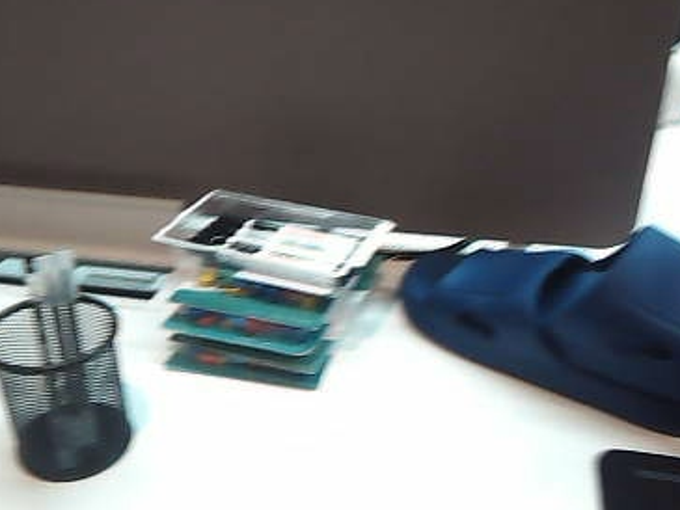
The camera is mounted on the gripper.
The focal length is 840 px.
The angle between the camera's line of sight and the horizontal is 29 degrees.
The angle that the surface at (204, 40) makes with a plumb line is 1 degree.
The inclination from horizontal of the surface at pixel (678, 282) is 26 degrees.
